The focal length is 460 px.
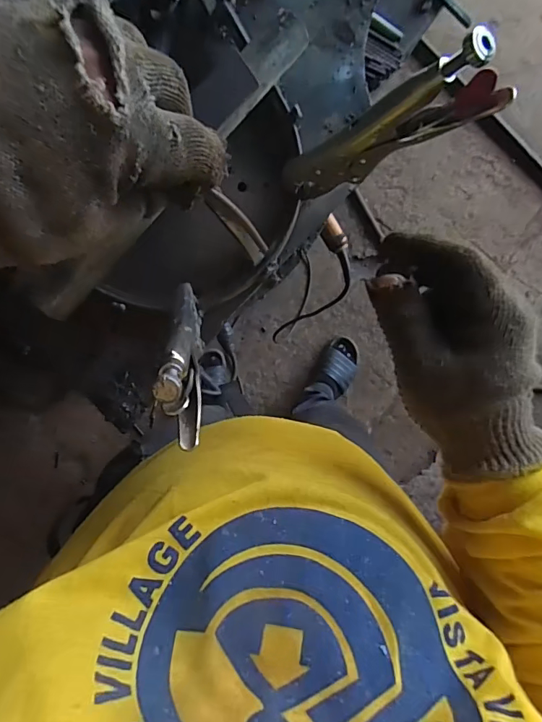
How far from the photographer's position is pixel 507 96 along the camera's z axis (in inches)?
9.49

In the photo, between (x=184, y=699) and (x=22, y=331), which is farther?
(x=22, y=331)

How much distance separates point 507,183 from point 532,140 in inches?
5.42

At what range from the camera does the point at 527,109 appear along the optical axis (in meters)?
1.263

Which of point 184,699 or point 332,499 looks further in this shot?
point 332,499

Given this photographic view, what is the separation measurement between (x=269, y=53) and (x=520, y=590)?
1.306 feet

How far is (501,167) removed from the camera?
1244 mm

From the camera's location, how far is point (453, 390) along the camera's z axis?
0.254 metres

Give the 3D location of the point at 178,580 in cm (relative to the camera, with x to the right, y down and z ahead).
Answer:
(-4.3, 10.3, 21.5)

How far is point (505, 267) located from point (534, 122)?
402mm

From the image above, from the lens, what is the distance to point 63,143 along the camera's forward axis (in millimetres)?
161

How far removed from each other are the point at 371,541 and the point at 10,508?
47.80 inches

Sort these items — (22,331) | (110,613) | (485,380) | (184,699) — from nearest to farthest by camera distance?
(184,699), (110,613), (485,380), (22,331)

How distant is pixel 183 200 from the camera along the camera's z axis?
0.231m

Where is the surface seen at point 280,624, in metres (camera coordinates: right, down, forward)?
(0.004, 0.118, 0.205)

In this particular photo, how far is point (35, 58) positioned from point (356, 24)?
0.329 m

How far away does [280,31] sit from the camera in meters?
0.339

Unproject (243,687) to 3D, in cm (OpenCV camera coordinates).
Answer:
(-1.1, 13.1, 18.4)

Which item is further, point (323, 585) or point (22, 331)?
point (22, 331)

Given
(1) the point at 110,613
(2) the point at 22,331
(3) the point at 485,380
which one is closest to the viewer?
(1) the point at 110,613

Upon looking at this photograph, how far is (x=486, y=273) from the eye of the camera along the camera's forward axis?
248 millimetres

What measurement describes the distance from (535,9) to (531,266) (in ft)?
2.301

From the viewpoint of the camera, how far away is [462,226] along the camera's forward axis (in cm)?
127.4
